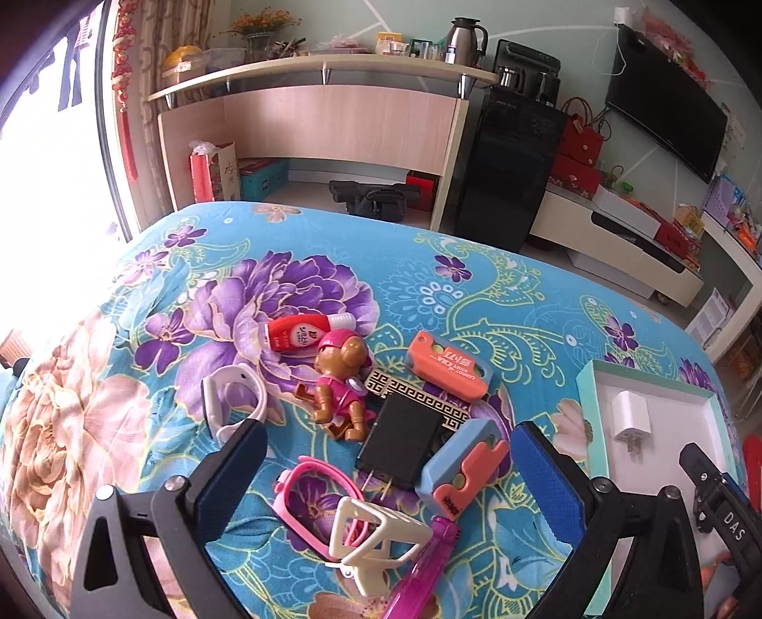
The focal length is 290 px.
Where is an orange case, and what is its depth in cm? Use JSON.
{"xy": [448, 367], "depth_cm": 21.8}
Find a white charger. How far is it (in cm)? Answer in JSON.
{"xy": [629, 417], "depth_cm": 18.8}
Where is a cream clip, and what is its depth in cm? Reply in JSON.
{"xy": [374, 536], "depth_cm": 10.8}
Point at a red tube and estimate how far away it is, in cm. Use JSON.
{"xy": [300, 331], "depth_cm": 22.6}
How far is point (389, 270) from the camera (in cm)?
31.0
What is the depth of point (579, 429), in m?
0.21
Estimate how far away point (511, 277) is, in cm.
32.7
